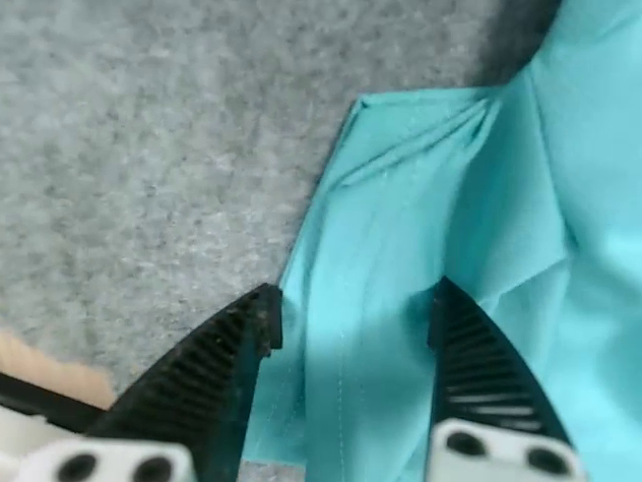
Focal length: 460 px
Q1. Farther one, pixel (77, 400) or pixel (178, 361)?
(a) pixel (178, 361) (b) pixel (77, 400)
A1. b

Q2. What depth would a depth sensor at the camera report for pixel (145, 26)?
(a) 8.9 inches (b) 3.4 inches (c) 5.5 inches
A2. b

Q3. From this vantage point, how far off is pixel (100, 135)?
(a) 3.8 inches (b) 1.8 inches (c) 8.0 inches (d) 0.9 inches
A3. a

Q4. In this photo, does pixel (87, 144) lie less than 3 inches from the point the shot was taken from?
(a) No (b) Yes
A4. a

Q5. what is distance of pixel (456, 433) to the camera
(a) 3.1 inches (b) 6.7 inches
A5. a

Q6. Between pixel (87, 144) and pixel (456, 433), what's the distance?
(a) 11.2 inches (b) 7.7 inches (c) 3.6 inches (d) 5.3 inches
A6. c

Q7. Pixel (257, 176) is how far from the camera?
(a) 2.1 inches (b) 1.1 inches (c) 0.6 inches (d) 4.0 inches
A7. d

